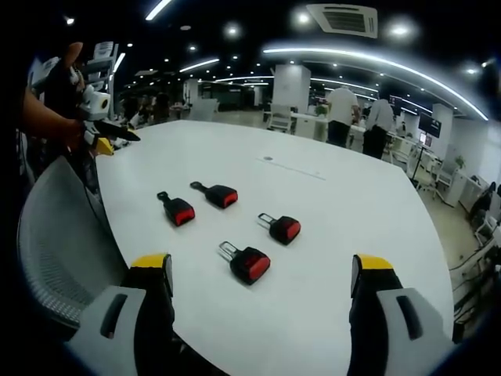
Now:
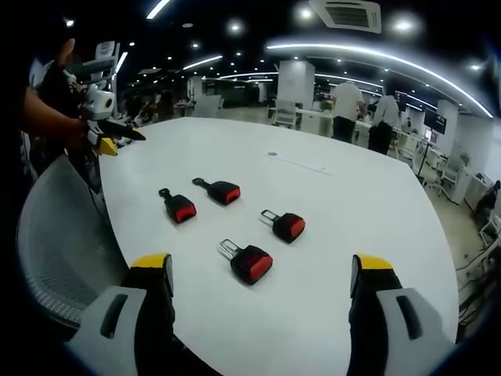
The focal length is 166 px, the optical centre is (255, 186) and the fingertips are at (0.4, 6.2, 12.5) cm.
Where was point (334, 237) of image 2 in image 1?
[329, 239]
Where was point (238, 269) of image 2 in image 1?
[237, 270]
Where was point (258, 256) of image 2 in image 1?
[256, 257]
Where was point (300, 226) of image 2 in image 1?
[296, 229]
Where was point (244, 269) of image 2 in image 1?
[243, 270]
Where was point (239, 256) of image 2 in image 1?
[238, 257]
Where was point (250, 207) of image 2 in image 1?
[247, 211]
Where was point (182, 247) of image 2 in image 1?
[181, 249]
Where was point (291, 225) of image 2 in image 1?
[287, 228]
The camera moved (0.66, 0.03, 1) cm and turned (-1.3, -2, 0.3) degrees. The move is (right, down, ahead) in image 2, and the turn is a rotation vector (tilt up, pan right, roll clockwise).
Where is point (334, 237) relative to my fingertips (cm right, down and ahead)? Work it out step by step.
Same point in image 1: (329, 239)
Lens distortion: too large to triangulate
Estimated depth ≈ 28.6 cm
Right of the camera ≈ 15.4 cm
Down from the camera ≈ 10.1 cm
Offset = (right, down, depth) - fingertips = (15.4, 10.1, 28.6) - (0.4, 6.2, 12.5) = (15.0, 3.9, 16.1) cm
Would the fingertips close on that exact spot? no
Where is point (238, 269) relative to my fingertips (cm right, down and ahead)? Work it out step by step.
Same point in image 1: (237, 270)
Lens distortion: small
Corrected for the turn = (237, 270) rotated by (1.3, 2, -0.3) degrees = (243, 265)
Shift in x = 243 - 238 = 5 px, too small to triangulate
Estimated depth ≈ 21.5 cm
Right of the camera ≈ -2.5 cm
Down from the camera ≈ 12.0 cm
Offset = (right, down, depth) - fingertips = (-2.5, 12.0, 21.5) - (0.4, 6.2, 12.5) = (-2.9, 5.8, 9.0) cm
Would the fingertips close on that exact spot? no
